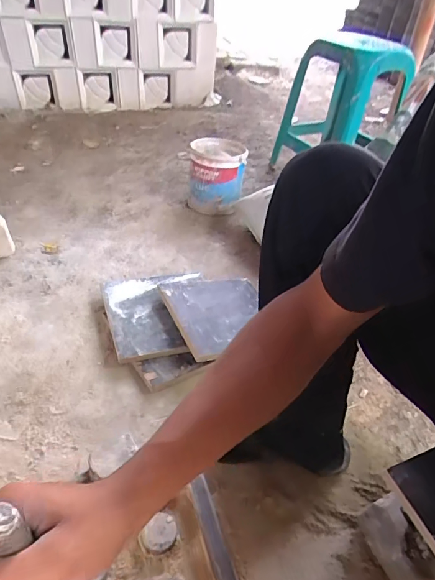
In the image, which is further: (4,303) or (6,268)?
(6,268)

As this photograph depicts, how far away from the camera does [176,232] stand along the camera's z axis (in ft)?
4.072

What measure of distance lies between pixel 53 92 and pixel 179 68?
71.5 cm

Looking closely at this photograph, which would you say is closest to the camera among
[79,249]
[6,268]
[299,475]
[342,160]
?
[342,160]

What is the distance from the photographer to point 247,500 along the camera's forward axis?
2.091ft

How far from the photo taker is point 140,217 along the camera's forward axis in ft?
4.214

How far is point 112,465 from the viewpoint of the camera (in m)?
0.617

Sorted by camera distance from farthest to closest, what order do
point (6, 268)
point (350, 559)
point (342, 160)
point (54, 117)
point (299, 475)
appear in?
point (54, 117)
point (6, 268)
point (299, 475)
point (350, 559)
point (342, 160)

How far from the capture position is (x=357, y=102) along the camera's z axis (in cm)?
136.1

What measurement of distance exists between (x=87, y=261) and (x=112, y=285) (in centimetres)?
17.8

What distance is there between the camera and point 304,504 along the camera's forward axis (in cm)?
63.7

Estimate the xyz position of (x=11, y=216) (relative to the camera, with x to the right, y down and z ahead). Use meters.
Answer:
(-0.596, -0.211, 1.172)

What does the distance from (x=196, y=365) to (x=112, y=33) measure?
1942mm

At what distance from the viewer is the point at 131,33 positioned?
2156 mm

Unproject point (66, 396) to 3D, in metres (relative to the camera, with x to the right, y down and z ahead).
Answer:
(-0.282, 0.199, 0.738)

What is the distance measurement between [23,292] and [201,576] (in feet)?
2.393

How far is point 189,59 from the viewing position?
2.310 meters

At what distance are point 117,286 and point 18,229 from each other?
16.07 inches

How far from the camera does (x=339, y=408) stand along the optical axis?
59.7 centimetres

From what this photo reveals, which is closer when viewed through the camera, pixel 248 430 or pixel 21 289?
pixel 248 430

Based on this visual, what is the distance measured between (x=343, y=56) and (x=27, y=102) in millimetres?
1452

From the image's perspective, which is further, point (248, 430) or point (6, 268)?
point (6, 268)

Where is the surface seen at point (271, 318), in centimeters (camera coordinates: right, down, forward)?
(5.1, 2.7, 38.0)
